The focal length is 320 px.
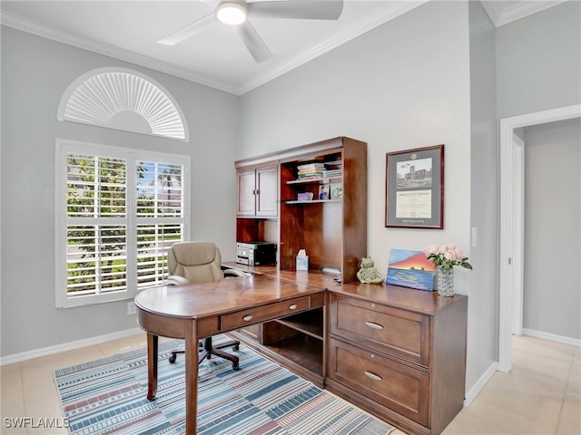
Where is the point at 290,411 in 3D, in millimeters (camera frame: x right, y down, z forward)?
(3, 1351, 2193)

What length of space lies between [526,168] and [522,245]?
0.86 metres

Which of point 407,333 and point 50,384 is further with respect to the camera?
point 50,384

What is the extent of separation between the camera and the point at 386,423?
2064mm

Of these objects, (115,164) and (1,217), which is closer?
(1,217)

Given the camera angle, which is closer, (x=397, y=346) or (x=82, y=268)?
(x=397, y=346)

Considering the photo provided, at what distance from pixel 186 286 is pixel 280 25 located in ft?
8.01

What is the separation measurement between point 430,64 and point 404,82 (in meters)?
0.23

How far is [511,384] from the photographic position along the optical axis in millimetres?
2539

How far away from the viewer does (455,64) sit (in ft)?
7.59

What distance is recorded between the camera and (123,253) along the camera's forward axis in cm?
341

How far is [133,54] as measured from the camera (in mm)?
3430

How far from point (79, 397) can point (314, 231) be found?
2.37 metres

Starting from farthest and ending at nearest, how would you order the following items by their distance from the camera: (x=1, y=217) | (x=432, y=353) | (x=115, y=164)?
(x=115, y=164) > (x=1, y=217) > (x=432, y=353)

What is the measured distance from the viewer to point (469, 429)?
2.02 meters

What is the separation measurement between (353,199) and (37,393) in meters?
2.87

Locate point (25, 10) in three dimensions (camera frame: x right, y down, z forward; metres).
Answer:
(-2.26, -1.77, 2.70)

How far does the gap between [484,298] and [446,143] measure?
1280 mm

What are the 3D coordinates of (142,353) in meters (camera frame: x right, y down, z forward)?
(-1.43, 1.33, 3.07)

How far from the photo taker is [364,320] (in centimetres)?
221

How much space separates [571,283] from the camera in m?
3.29

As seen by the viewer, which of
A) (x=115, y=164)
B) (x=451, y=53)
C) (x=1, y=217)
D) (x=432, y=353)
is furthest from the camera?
(x=115, y=164)

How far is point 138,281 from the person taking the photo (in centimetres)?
353
